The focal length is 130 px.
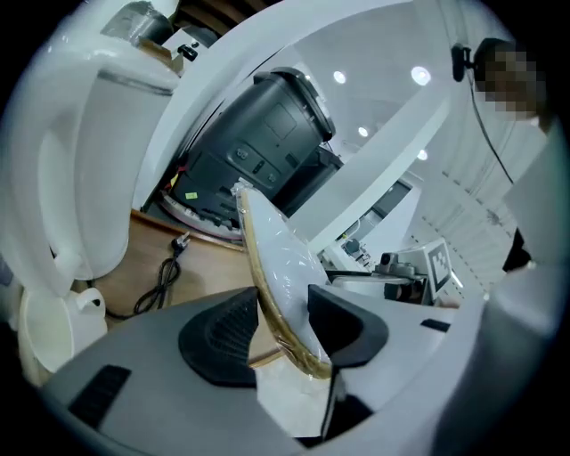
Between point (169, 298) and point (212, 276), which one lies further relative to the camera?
point (212, 276)

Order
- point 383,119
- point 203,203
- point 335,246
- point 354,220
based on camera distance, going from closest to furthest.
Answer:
point 203,203
point 354,220
point 335,246
point 383,119

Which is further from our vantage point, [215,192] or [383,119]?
[383,119]

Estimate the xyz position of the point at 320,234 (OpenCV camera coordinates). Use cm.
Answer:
(20.4, 5.5, 72.4)

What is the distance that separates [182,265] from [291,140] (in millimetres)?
737

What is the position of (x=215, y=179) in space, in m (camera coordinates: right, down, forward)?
(-0.350, -0.233, 0.628)

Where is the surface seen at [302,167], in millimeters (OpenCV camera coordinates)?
(170, -505, 1129)

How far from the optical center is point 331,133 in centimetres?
67.4

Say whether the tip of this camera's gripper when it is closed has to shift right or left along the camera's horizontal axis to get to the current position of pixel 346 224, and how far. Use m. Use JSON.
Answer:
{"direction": "right", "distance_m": 0.371}

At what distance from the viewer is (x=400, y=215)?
14.190 feet

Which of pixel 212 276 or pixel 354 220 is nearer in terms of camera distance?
pixel 212 276

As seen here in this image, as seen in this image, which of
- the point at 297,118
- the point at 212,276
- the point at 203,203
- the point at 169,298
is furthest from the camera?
the point at 203,203

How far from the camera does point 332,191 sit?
74.9cm

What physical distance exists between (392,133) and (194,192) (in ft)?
3.969

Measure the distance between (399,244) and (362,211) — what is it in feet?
16.894

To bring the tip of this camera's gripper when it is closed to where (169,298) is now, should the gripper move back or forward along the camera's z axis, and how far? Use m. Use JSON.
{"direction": "forward", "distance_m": 0.059}

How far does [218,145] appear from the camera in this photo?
1.788 ft

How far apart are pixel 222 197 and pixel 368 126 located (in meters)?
6.333

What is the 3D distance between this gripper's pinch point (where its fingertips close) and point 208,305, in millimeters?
70

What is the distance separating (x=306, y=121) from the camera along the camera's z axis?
0.613 metres

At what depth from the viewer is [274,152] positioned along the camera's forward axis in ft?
2.195

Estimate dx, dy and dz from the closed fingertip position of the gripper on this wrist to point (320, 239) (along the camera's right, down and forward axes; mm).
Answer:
(206, 30, 646)

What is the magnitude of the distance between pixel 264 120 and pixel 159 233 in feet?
2.040

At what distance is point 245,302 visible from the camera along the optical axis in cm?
7.7

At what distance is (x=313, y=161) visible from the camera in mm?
1064

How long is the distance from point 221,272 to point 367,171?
816 millimetres

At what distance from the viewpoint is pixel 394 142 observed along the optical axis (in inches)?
22.47
